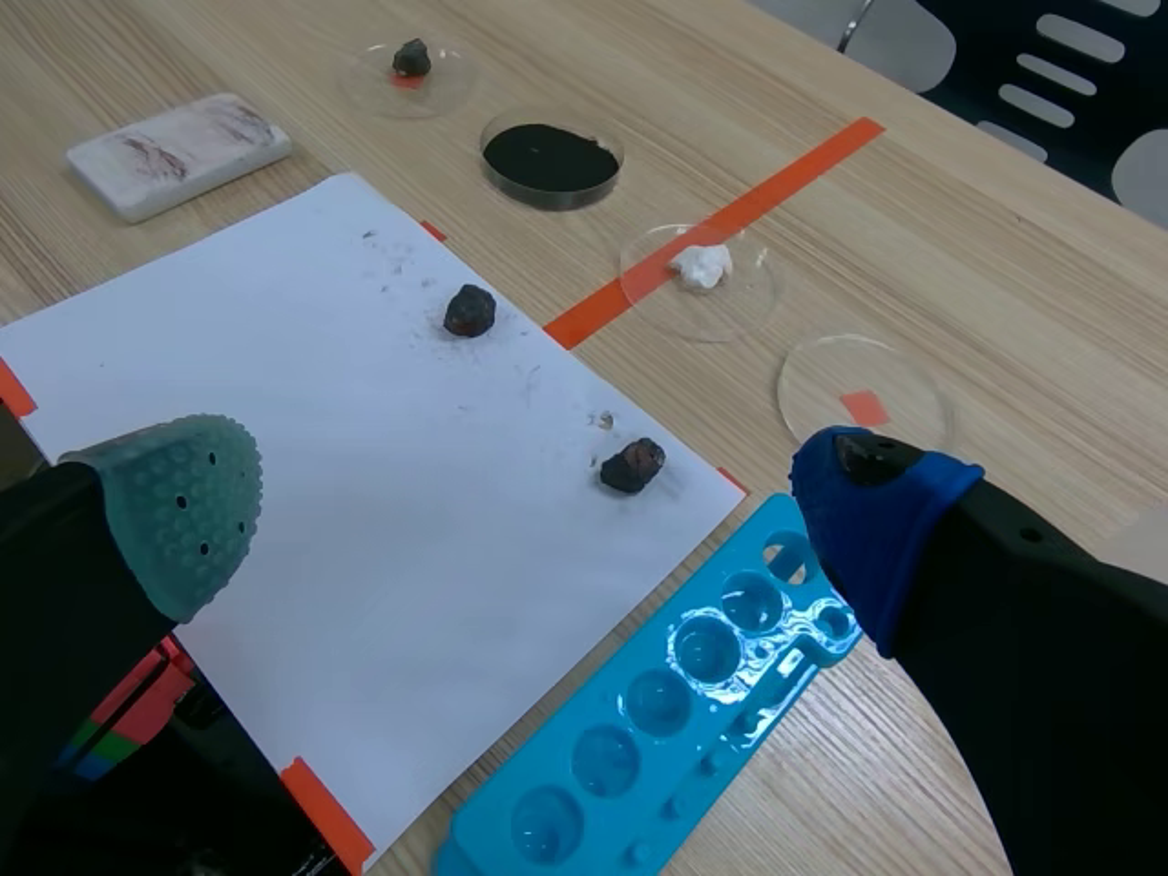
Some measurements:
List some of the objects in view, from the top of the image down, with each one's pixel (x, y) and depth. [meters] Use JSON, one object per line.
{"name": "dark rock", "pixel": [413, 59], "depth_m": 0.467}
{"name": "clear petri dish", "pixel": [369, 81], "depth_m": 0.471}
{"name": "black chair", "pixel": [1106, 108], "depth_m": 0.943}
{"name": "black powder dish", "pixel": [539, 157], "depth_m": 0.443}
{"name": "white crumpled lump", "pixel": [698, 267], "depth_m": 0.392}
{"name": "clear petri dish", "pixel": [743, 303], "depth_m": 0.397}
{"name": "dark rock", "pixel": [471, 312], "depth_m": 0.350}
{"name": "clear petri dish", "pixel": [842, 380], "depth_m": 0.374}
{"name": "dark rock", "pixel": [632, 468], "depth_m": 0.309}
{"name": "white paper sheet", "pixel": [449, 526], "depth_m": 0.304}
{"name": "blue plastic tube rack", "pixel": [617, 778], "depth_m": 0.194}

